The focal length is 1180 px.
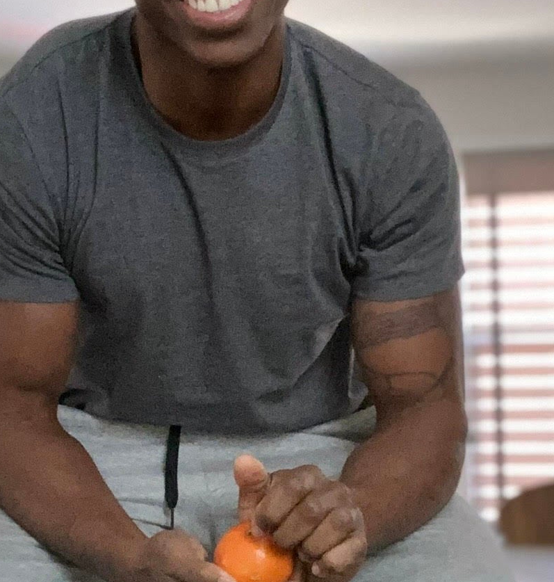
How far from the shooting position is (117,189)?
92cm

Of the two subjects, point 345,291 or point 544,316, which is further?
point 544,316

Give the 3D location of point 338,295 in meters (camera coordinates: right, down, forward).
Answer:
(0.05, 0.00, 0.97)

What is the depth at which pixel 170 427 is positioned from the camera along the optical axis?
3.21 ft

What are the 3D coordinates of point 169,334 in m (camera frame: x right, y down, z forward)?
(-0.09, 0.04, 0.94)

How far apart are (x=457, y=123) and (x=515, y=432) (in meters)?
1.18

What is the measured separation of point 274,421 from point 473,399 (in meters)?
3.57

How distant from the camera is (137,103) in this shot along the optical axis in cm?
94

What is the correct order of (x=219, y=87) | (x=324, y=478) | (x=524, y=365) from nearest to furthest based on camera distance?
(x=324, y=478) → (x=219, y=87) → (x=524, y=365)

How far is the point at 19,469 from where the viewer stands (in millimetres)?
889

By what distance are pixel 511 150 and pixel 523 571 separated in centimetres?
327

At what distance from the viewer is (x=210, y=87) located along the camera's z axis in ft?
2.94

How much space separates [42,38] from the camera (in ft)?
3.31

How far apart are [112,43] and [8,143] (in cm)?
13

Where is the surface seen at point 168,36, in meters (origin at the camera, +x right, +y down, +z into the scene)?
(-0.08, -0.18, 0.85)

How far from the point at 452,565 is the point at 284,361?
0.21m

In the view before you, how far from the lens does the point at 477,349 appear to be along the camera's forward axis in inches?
175

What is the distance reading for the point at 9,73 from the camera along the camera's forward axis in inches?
38.5

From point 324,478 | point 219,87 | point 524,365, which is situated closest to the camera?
point 324,478

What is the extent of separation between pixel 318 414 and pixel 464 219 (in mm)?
3631

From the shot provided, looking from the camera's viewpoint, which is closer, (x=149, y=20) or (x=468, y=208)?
(x=149, y=20)

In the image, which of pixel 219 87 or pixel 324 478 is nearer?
pixel 324 478

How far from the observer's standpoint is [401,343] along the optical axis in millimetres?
946
